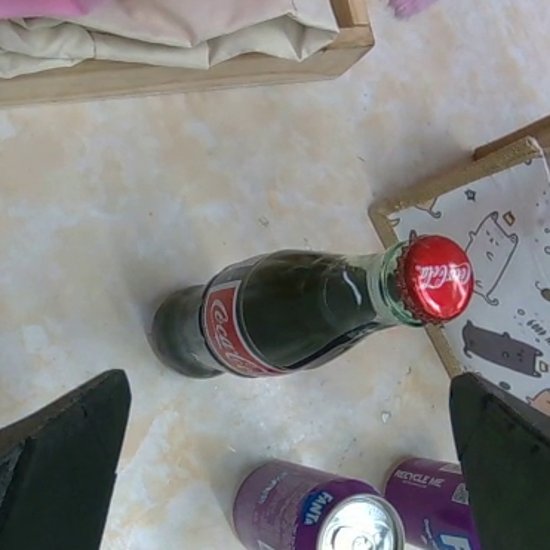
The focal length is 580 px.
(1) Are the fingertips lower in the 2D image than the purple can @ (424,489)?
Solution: No.
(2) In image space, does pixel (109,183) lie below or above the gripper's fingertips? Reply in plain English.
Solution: Pixel (109,183) appears above the gripper's fingertips in the photo.
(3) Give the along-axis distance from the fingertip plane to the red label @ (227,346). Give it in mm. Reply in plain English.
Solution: Along the gripper's pointing direction, the red label @ (227,346) lies ahead of the fingertips by 78 millimeters.
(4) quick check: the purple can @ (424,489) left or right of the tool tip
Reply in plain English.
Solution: Aligning the TCP with the purple can @ (424,489) requires a shift to the right.
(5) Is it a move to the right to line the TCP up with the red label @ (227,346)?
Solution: No
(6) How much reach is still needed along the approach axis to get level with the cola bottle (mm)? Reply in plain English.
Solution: The approach depth from the fingertips to the cola bottle is about 68 millimeters.
